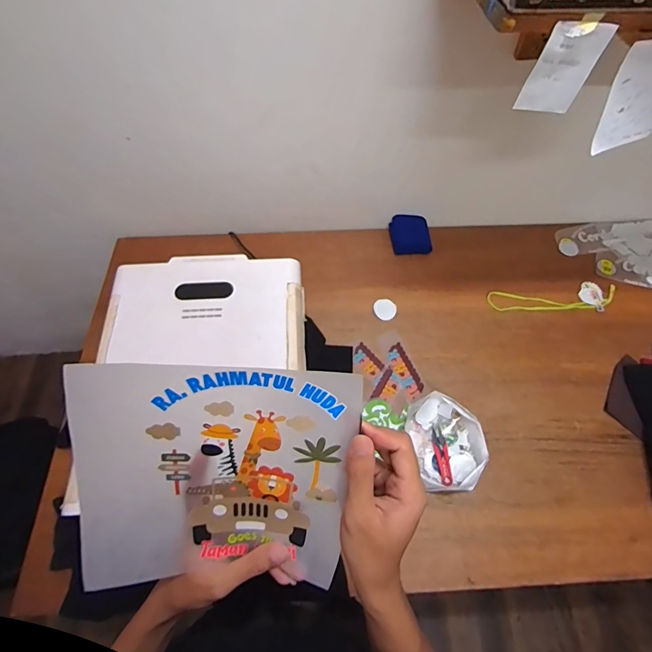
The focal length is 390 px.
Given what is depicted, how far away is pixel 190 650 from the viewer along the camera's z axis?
0.52 metres

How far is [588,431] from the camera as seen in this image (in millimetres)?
872

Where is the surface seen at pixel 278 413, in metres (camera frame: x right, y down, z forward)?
(-0.035, 0.066, 0.291)

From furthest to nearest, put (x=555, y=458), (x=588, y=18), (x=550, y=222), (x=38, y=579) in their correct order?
1. (x=550, y=222)
2. (x=555, y=458)
3. (x=38, y=579)
4. (x=588, y=18)

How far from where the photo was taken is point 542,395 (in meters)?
0.91

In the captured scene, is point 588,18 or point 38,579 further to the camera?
point 38,579

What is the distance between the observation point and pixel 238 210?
1.12 m

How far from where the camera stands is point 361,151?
1.03 m

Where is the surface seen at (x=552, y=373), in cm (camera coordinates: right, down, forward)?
(54.4, 11.3, 93.4)

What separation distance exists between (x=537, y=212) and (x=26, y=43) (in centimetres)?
145.1

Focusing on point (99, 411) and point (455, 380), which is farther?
point (455, 380)

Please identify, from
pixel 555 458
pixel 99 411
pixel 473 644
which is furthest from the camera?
pixel 473 644

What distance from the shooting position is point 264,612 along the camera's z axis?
0.53m

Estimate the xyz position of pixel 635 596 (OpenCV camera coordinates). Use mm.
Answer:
(1065, 932, 1341)

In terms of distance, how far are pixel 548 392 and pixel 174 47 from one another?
43.67 inches

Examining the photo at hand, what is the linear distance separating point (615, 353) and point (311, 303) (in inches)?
30.34

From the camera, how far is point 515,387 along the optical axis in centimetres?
91.8

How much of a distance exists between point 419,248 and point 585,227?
20.91 inches

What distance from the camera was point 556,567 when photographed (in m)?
0.75

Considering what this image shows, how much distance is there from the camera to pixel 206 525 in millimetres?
329

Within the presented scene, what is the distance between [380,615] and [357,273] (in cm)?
88.7

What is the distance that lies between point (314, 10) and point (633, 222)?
3.581 feet

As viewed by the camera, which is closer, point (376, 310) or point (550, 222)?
point (376, 310)
